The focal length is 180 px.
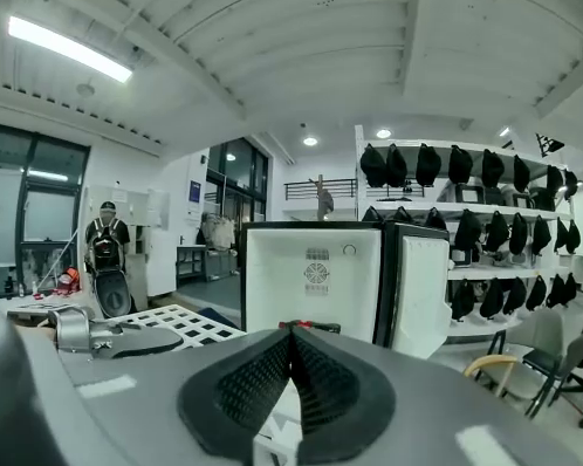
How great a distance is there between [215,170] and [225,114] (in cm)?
298.1

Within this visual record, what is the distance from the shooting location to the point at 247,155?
6.083 meters

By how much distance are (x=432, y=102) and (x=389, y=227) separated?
2.440 meters

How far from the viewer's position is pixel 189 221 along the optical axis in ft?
12.601

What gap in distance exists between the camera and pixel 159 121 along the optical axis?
2.291 metres

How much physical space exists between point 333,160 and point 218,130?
402.7 cm

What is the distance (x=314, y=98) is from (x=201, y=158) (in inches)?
134.43

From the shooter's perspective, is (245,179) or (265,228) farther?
(245,179)

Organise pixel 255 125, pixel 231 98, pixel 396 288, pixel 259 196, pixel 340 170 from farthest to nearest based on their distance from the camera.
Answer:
1. pixel 259 196
2. pixel 340 170
3. pixel 255 125
4. pixel 231 98
5. pixel 396 288

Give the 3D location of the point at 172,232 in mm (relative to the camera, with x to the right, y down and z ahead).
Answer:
(-2324, -33, 3097)

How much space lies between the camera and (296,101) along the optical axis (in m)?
2.091

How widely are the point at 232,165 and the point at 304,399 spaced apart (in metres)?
6.175

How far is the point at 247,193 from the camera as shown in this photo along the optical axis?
6051 millimetres

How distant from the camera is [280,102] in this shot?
2.163 m

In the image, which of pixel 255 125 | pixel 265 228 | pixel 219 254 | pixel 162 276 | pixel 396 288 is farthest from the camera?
pixel 219 254

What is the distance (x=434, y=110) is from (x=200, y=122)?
3336 millimetres

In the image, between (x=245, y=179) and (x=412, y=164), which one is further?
(x=245, y=179)

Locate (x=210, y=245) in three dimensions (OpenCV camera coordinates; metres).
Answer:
(-2.095, 0.302, 4.314)

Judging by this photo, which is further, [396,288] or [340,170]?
[340,170]

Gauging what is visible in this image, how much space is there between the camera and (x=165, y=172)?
3.235 meters

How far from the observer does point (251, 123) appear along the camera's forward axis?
2.314 metres

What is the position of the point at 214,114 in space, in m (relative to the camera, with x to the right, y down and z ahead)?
(-1.132, -1.773, 2.256)

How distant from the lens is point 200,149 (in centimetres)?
296.9
